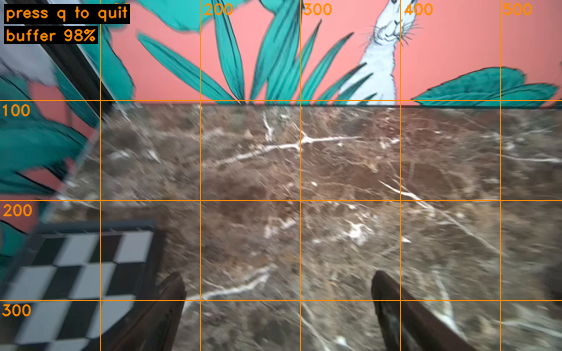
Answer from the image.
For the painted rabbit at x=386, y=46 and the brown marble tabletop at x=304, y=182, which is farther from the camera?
the painted rabbit

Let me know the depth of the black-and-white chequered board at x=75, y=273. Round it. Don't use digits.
nineteen centimetres

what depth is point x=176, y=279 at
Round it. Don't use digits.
nine centimetres

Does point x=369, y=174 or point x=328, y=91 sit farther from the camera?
point x=328, y=91

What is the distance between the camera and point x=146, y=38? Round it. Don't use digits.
thirty-four centimetres

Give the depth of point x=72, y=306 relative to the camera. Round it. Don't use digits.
seventeen centimetres

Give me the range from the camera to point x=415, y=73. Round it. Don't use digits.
forty centimetres

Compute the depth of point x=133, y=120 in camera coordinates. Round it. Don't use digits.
thirty-five centimetres

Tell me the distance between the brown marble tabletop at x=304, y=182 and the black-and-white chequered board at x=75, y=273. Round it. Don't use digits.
twenty-seven centimetres

